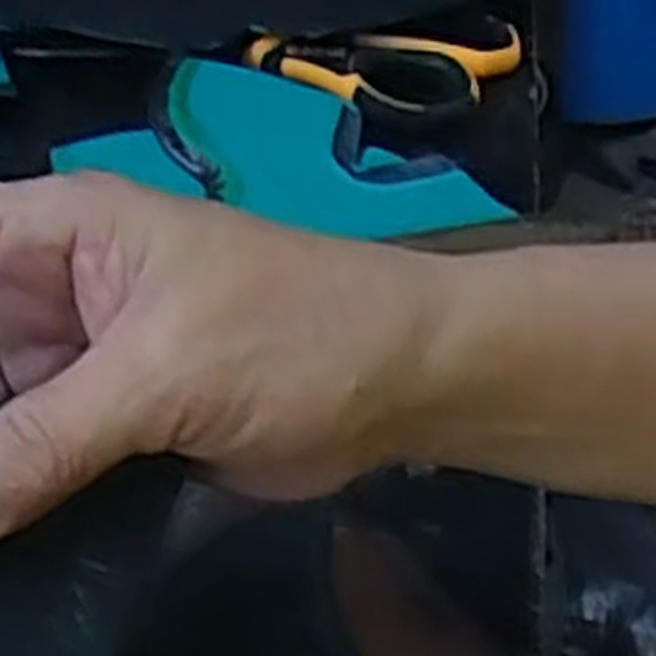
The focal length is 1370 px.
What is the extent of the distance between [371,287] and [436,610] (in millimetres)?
114

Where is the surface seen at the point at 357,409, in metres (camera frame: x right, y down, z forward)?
(0.006, 0.016, 0.278)

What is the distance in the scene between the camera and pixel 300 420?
272 mm

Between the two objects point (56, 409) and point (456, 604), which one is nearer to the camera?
point (56, 409)

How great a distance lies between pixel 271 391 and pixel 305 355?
10 millimetres

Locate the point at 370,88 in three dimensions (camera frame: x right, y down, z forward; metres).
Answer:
(0.016, -0.093, 0.540)

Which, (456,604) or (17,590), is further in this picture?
(456,604)

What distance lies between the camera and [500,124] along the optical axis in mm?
545

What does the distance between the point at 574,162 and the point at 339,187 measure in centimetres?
124.4

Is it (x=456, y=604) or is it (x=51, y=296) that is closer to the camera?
(x=51, y=296)

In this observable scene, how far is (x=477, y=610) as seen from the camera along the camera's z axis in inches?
14.38

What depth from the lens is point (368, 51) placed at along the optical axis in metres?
0.551

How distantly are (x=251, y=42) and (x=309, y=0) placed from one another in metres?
0.075

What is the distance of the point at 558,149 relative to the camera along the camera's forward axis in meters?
1.662

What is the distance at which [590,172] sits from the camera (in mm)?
1672

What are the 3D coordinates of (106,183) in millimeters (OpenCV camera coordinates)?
(-46, -30, 284)

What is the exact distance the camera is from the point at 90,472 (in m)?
0.269

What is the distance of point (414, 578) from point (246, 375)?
0.398 ft

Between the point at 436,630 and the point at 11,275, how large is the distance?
0.147 m

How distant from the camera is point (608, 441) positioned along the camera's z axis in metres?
0.320

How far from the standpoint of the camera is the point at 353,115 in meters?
0.495
